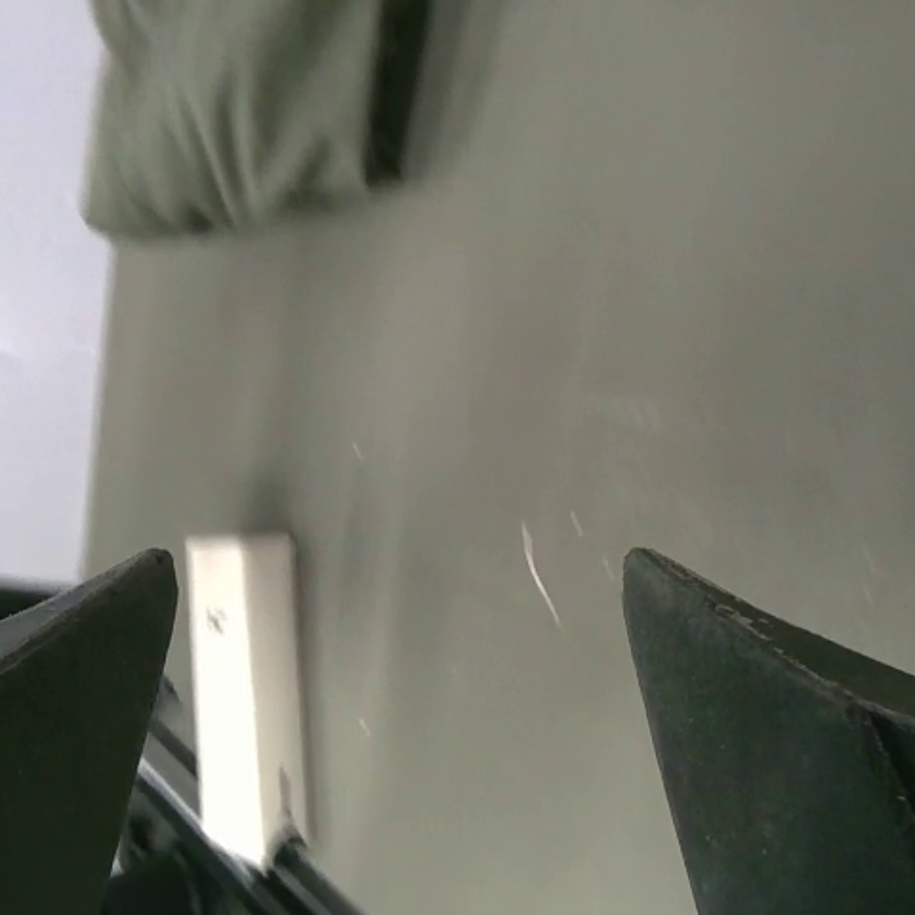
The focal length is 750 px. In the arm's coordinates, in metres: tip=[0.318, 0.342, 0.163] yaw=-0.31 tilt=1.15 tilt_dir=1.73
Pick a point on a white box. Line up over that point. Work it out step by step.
White box: pixel (241, 576)
Spot straight below the gripper: (708, 551)
Gap right in the image ≈ -0.232 m
Gap up in the image ≈ -0.019 m
Image right, in the arm's axes = (cos(yaw), sin(yaw)) = (cos(-0.31), sin(-0.31)) = (0.952, -0.305)
Image up, in the arm's axes = (-sin(yaw), cos(yaw)) = (0.305, 0.952)
Move = gap right * image right + gap up * image up = -0.232 * (0.952, -0.305) + (-0.019) * (0.305, 0.952) = (-0.227, 0.053) m
Target = tip + move = (0.318, 0.342) + (-0.227, 0.053) = (0.091, 0.395) m
Distance to move = sqrt((-0.227)^2 + 0.053^2) = 0.233 m
Already lined up (within 0.02 m)? 0.233 >= 0.02, so no
